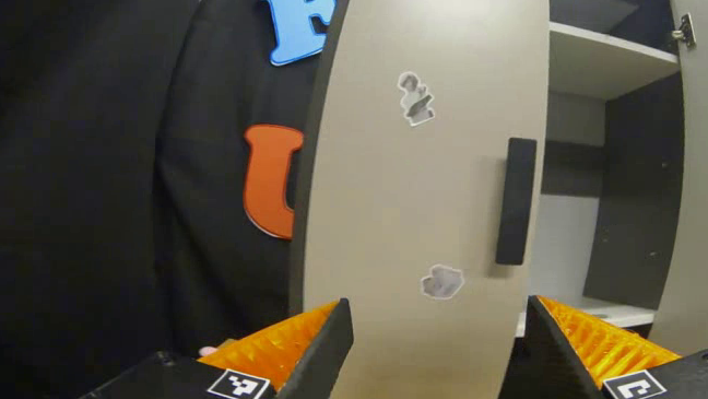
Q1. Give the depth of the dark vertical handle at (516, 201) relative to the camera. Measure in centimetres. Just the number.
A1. 30.0

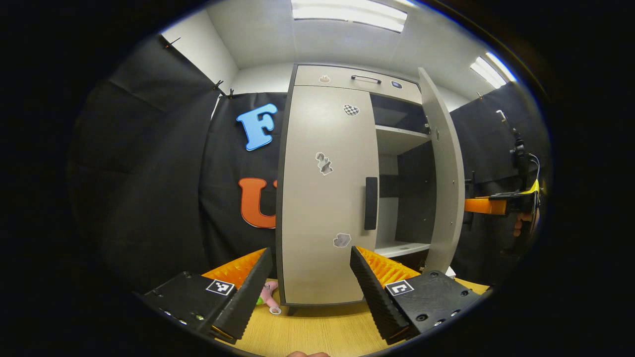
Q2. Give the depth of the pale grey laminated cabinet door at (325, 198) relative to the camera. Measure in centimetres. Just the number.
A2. 36.8

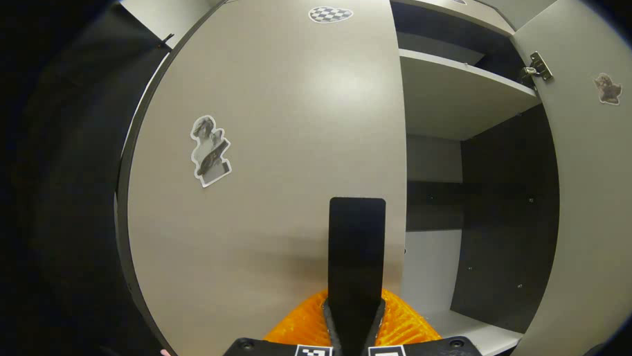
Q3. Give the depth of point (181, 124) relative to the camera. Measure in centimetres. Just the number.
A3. 16.1

